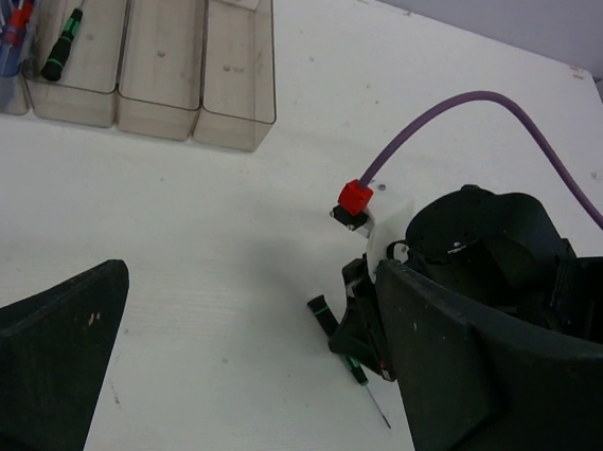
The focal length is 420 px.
Distance from the fingertips to the green-black screwdriver: 380 mm.
